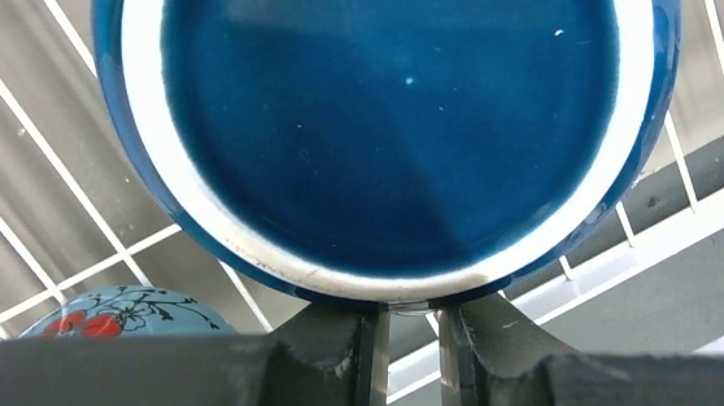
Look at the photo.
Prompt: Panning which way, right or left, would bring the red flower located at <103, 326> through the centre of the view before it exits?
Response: left

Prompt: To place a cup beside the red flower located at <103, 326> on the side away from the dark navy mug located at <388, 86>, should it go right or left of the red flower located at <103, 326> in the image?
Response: left

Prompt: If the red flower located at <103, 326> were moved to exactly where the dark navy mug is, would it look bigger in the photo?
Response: yes

